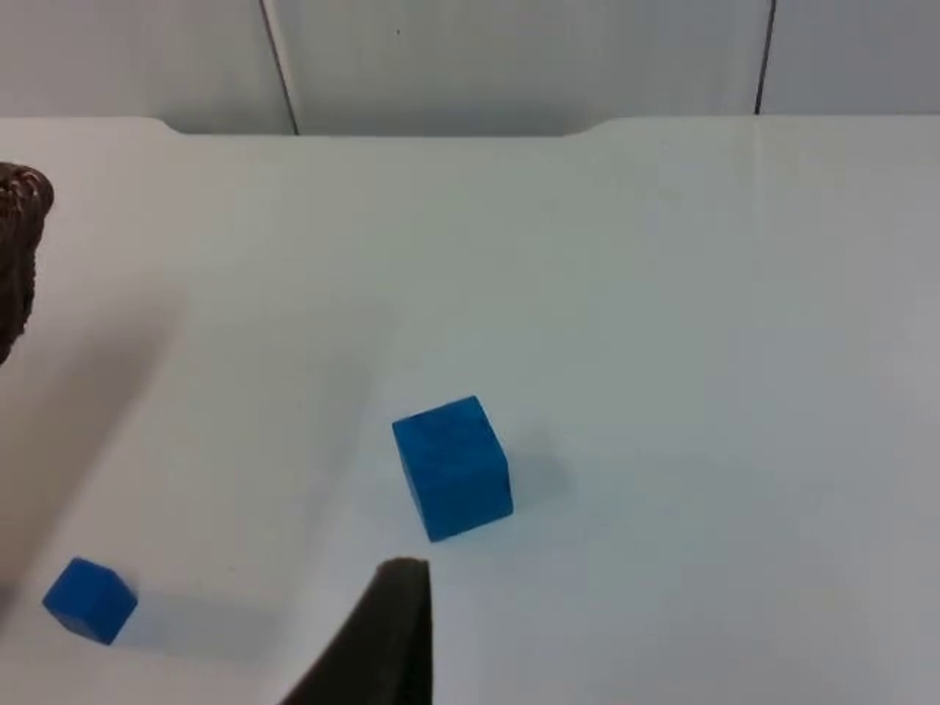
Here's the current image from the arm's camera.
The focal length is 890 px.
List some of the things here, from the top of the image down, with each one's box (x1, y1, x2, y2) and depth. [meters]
- blue cube: [392, 397, 514, 542], 0.455 m
- blue cube: [43, 558, 138, 645], 0.447 m

